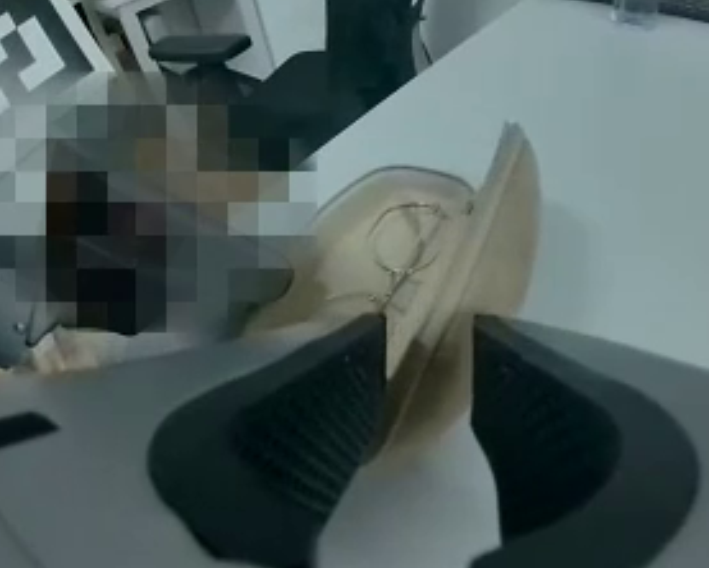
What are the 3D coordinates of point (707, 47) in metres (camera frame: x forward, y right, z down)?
(0.279, 0.424, -0.249)

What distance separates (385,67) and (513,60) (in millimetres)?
425

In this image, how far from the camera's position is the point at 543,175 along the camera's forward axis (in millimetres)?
250

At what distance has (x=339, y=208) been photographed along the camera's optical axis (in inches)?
9.72

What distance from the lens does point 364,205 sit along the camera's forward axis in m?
0.244

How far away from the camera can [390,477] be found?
0.185m

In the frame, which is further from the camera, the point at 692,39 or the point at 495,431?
the point at 692,39

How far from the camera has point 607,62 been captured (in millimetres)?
305

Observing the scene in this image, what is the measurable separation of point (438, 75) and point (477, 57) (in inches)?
2.29

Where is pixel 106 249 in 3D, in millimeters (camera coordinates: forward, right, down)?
(162, -106, -8)

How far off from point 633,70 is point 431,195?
11.42 inches

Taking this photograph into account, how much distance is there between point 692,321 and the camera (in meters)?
0.172

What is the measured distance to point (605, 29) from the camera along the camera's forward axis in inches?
13.54

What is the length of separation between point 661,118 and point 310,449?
35.4 centimetres

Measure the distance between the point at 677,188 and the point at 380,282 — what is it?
219 mm

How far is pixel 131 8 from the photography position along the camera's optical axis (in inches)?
42.71

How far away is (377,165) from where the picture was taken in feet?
0.966

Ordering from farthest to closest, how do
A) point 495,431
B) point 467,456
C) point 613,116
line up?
point 613,116 > point 467,456 > point 495,431

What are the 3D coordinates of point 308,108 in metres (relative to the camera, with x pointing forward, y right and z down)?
(0.883, -0.126, -0.413)

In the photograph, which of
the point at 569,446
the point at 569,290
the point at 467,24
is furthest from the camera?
the point at 467,24

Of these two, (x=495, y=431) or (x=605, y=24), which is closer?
(x=495, y=431)

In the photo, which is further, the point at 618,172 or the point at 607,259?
the point at 618,172

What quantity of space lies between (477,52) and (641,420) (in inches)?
16.87
